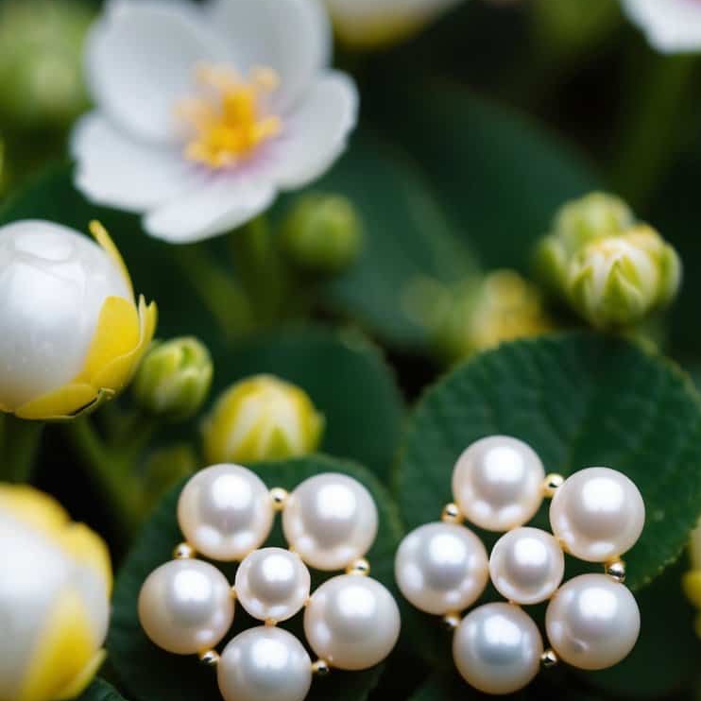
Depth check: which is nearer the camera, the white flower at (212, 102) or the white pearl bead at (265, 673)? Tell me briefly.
the white pearl bead
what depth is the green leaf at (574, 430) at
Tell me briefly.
Roughly 0.160m from the viewpoint.
